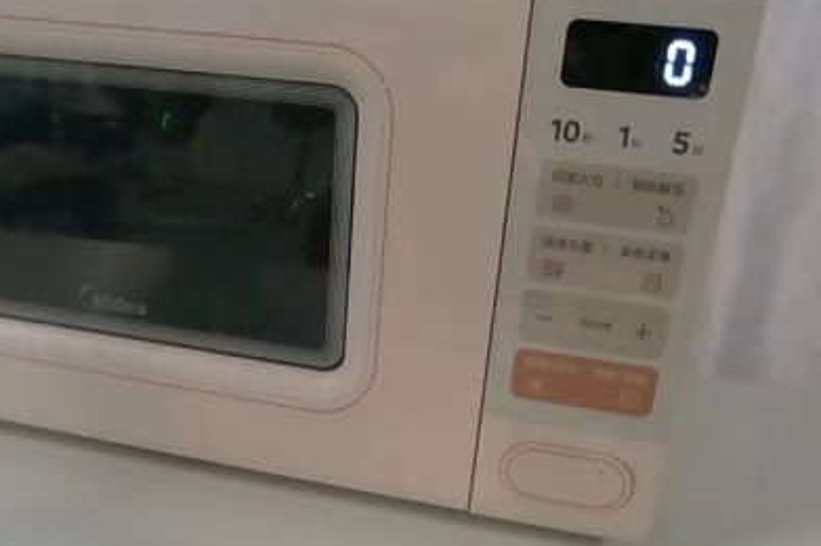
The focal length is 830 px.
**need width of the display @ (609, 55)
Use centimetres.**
Probably around 2.3 centimetres.

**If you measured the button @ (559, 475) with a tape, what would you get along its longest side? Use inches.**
It's about 2.2 inches long.

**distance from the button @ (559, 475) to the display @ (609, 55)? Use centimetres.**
Close to 17.7 centimetres.

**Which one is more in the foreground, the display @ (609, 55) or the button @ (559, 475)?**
The display is nearer.

